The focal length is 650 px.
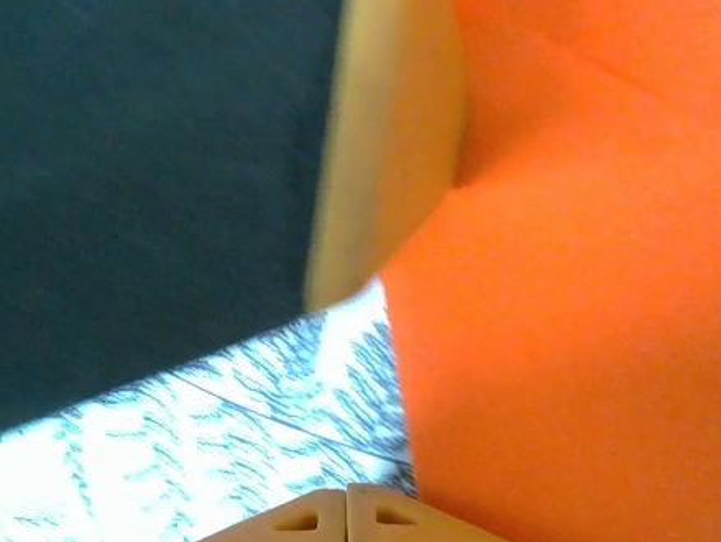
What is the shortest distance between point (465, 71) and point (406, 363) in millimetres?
40

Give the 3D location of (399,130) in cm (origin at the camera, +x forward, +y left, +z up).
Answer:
(5.4, -0.3, 1.2)

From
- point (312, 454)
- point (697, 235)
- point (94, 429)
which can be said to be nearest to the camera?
point (697, 235)

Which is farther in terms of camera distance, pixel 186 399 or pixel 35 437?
pixel 35 437

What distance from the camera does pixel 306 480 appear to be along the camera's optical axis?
0.346ft

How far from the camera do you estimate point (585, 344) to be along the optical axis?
0.08 meters

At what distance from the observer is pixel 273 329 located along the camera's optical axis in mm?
49

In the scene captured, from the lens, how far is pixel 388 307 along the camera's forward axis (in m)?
0.09

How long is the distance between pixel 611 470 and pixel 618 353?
0.57 inches

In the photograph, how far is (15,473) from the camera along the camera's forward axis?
15.8 cm

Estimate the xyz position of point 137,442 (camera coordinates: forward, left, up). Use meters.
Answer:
(0.129, 0.045, -0.035)

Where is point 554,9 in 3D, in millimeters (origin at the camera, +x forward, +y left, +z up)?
(75, -22, 30)

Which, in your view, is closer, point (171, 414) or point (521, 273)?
point (521, 273)

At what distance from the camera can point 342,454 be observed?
101 millimetres

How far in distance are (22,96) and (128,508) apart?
0.385ft

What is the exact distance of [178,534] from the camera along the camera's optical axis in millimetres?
126

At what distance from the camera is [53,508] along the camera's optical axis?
0.15 metres

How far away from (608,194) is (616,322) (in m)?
0.01

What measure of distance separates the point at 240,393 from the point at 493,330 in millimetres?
49

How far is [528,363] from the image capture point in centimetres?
8.1

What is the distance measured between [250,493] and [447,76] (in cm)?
8.0

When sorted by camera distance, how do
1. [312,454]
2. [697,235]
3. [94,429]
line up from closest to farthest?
[697,235] < [312,454] < [94,429]

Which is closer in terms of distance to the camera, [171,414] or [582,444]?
[582,444]
